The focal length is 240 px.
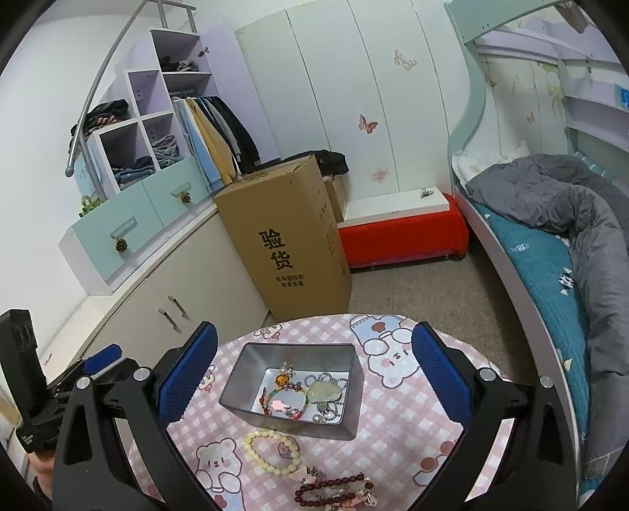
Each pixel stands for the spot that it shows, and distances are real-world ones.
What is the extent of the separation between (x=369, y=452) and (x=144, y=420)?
241 millimetres

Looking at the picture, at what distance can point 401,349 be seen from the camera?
282mm

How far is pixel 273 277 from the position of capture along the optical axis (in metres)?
1.234

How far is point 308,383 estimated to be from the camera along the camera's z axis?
0.940 ft

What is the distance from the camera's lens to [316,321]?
380 mm

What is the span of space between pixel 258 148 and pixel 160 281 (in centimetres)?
108.9

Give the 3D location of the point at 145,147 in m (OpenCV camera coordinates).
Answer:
(-0.754, -0.485, 0.814)

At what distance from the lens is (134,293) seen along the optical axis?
2.121 feet

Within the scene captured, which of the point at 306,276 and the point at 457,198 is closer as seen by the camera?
the point at 306,276

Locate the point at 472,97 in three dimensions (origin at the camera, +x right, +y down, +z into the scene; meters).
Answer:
(0.987, -0.986, 1.021)

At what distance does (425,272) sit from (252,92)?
1.571m

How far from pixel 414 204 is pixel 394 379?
1.256 m

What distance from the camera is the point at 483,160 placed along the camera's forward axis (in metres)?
1.184

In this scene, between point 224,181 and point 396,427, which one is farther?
point 224,181

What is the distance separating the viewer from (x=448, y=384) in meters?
0.069

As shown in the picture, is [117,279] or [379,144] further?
[379,144]

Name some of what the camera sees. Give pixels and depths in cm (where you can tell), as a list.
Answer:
- pink checked cloth [397,416]: 21.3 cm
- chain [328,392]
- green bangle [285,399]
- tall cardboard box [287,239]: 108.6 cm
- dark red bead bracelet [334,491]
- open metal tin [236,383]: 25.6 cm

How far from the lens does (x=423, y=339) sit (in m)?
0.095
